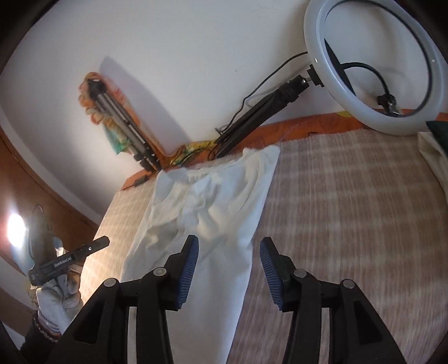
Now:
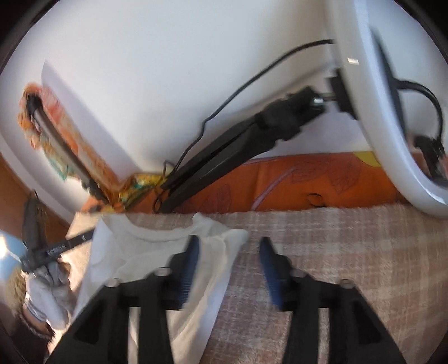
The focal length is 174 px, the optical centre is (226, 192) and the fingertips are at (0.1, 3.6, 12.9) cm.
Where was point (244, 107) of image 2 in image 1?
[268, 89]
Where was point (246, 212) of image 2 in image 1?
[275, 143]
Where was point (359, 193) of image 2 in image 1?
[339, 129]
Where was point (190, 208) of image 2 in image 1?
[238, 151]
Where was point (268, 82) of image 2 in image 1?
[279, 75]
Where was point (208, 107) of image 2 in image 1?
[246, 90]
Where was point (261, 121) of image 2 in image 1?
[278, 92]
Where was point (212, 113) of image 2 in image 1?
[249, 93]
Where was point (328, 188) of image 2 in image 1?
[320, 129]
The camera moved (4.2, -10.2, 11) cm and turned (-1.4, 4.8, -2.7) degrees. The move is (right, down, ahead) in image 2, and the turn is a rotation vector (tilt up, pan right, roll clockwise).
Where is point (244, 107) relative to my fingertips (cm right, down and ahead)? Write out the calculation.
Match in image 1: (268, 89)
Lens distortion: too large to triangulate
Estimated depth: about 15.7 cm
Right of the camera: about 1.8 cm
Down from the camera: about -8.3 cm
From the fingertips = (right, down, depth) - fingertips = (1.8, -8.3, 15.7) - (0.1, 3.6, 12.9) = (1.7, -11.9, 2.8) cm
Would closing now pinch that exact spot? no
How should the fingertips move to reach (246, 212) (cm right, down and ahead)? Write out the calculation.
Match in image 1: (275, 143)
Lens distortion: small
Corrected for the turn = (275, 143) rotated by (1.4, -4.8, 2.7) degrees = (262, 141)
Disparity in y = 141 - 212 = -71 px
Pixels from centre = 141 - 192 = -51 px
Depth = (focal length * move down - pixels from centre * move ahead) / disparity = (174 * (-10.2) - (-51) * 11) / (-71) = (-1774.8 - (-561)) / (-71) = -1213.8 / (-71) = 17.1 cm
Right of the camera = (x - centre x) * depth / focal length = (246 - 226) * 17.1 / 174 = 2.0 cm
Down from the camera = (y - centre y) * depth / focal length = (212 - 192) * 17.1 / 174 = 2.0 cm
From the fingertips = (right, down, depth) - fingertips = (2.0, 2.0, 17.1) - (0.1, 3.6, 12.9) = (1.9, -1.6, 4.2) cm
Would closing now pinch that exact spot? no
